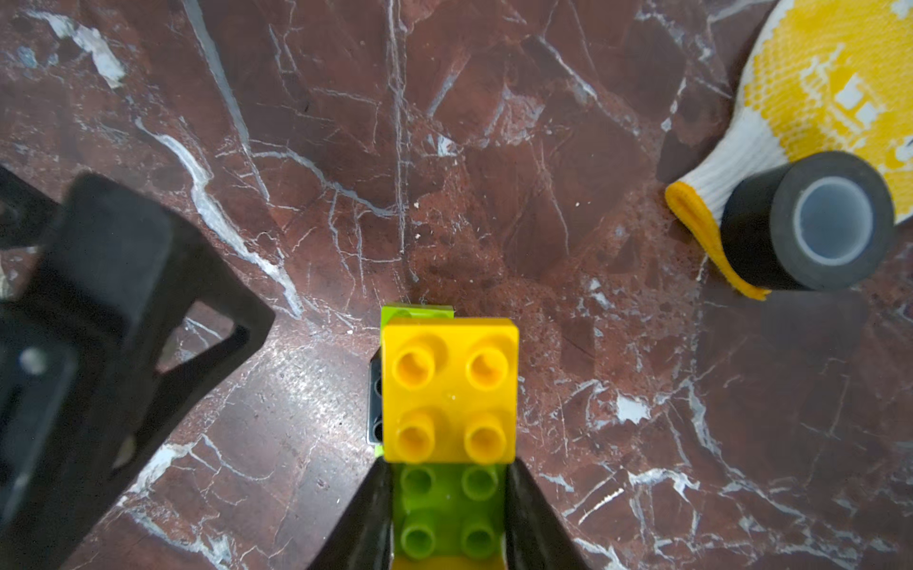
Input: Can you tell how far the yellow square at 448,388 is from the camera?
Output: Maybe 2.9 in.
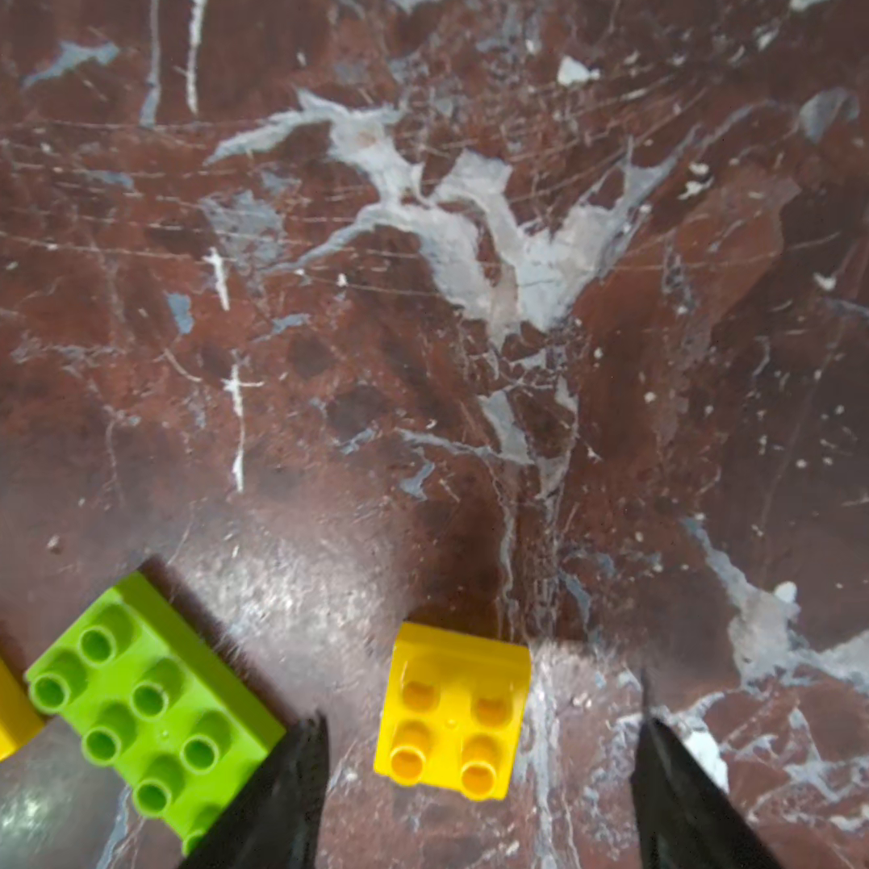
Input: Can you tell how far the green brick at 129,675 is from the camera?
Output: Maybe 5.0 in.
